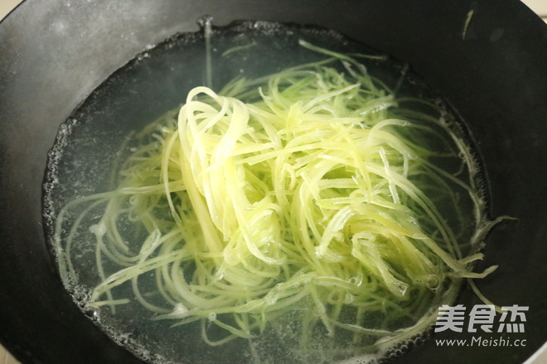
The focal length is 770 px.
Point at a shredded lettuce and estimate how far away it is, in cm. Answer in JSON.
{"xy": [290, 210], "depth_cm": 36.5}
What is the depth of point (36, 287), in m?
0.34
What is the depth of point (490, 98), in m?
0.40
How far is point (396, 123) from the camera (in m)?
0.40
